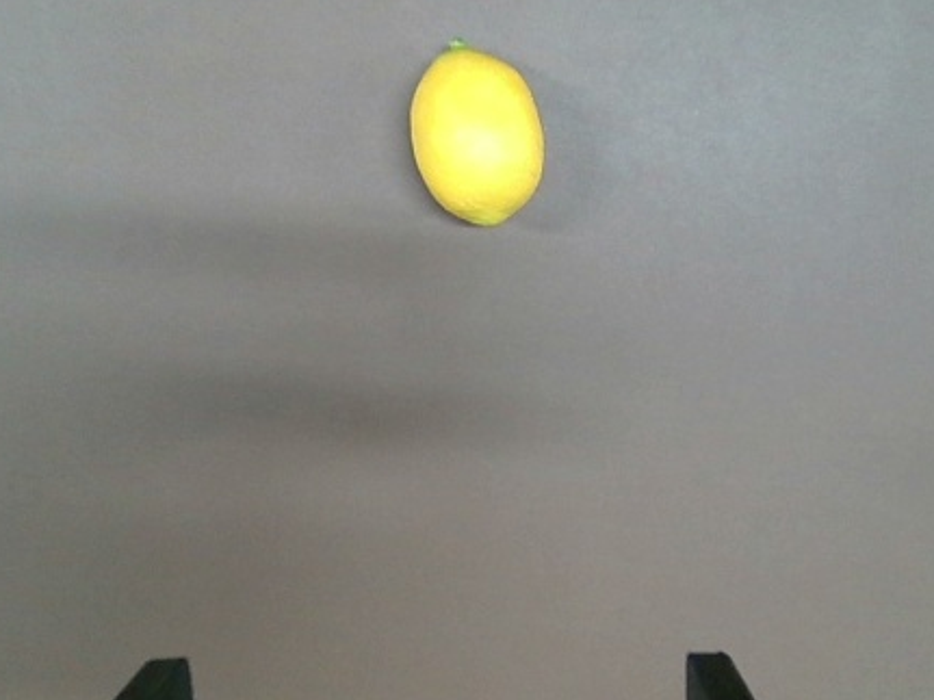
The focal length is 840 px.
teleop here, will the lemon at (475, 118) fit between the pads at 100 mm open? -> Yes
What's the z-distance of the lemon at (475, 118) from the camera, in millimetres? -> 386
